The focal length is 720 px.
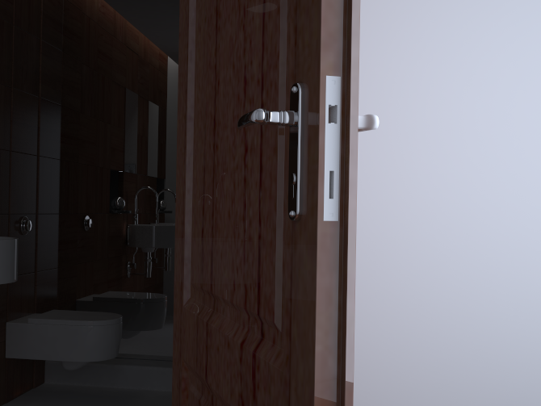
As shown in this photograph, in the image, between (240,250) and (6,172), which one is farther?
(6,172)

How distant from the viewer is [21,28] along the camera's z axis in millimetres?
3607

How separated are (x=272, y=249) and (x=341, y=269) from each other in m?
0.14

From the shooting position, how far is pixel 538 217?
4.27ft

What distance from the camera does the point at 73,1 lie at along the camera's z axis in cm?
413

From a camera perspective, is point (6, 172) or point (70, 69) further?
point (70, 69)

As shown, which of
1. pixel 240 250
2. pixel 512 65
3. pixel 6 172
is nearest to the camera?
pixel 240 250

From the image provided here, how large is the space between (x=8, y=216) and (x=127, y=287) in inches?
33.7

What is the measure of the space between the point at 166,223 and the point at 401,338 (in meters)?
2.86

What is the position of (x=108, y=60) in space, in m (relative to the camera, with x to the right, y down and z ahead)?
(-0.94, -0.83, 4.10)

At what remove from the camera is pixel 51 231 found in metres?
4.01

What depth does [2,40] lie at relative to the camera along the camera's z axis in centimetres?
341

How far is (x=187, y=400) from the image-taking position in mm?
1219

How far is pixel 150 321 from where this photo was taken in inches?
160

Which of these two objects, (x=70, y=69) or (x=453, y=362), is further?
(x=70, y=69)

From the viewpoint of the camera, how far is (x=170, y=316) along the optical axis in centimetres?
404

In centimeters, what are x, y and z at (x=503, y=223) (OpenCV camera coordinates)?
(41, 4, 131)

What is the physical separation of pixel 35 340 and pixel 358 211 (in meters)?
2.60

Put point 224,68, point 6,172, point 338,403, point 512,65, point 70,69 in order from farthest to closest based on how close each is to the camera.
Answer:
point 70,69, point 6,172, point 512,65, point 224,68, point 338,403

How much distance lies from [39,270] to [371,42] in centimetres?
299

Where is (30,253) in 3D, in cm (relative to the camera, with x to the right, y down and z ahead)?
(-129, 27, 376)

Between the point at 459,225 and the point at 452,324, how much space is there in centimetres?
18

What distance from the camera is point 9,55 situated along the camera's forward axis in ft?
11.4
